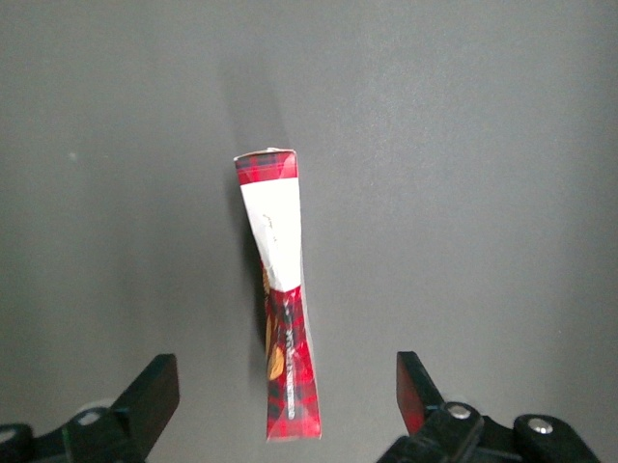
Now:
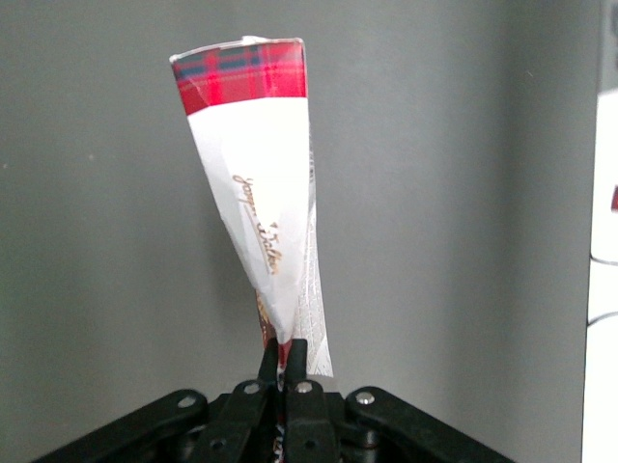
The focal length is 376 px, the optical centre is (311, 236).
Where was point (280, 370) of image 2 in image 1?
on the gripper
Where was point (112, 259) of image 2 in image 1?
[101, 299]
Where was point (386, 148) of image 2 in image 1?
[497, 167]
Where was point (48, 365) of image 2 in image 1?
out of view
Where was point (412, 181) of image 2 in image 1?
[528, 216]
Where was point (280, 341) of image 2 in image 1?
on the gripper
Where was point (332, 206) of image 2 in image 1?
[415, 243]
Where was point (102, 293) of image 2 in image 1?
[84, 344]
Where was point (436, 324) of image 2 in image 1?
[539, 408]
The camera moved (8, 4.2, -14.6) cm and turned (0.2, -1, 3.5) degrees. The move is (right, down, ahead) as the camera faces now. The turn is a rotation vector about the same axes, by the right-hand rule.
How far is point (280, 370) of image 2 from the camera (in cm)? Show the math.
Match in image 1: it moves with the camera, so can't triangulate
Depth by eye ~ 13.2 cm
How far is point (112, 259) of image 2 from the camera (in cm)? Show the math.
Match in image 1: (101, 299)
Lens distortion: small
Corrected for the turn = (101, 299) rotated by (-0.2, 1, -3.5) degrees = (114, 312)
Parallax in y = 312 - 259 = 53 px
Pixels from centre = 312 - 236 = 76 px
Depth = (focal length * move down - pixels from centre * move ahead) / parallax = (376 * 4.2 - 76 * (-14.6)) / 53 = (1579.2 - (-1109.6)) / 53 = 2688.8 / 53 = 50.7 cm
